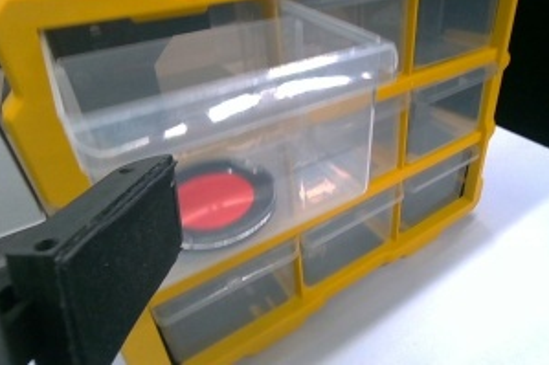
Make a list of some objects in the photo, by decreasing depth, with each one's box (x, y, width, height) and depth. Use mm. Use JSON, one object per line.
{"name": "clear plastic drawer", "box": [400, 147, 79, 84], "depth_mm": 453}
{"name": "clear plastic drawer", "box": [406, 66, 88, 95], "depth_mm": 390}
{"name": "clear plastic drawer", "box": [301, 187, 99, 99], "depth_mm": 383}
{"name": "clear plastic drawer", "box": [371, 95, 35, 83], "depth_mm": 352}
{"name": "clear plastic drawer", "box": [152, 244, 145, 117], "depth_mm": 311}

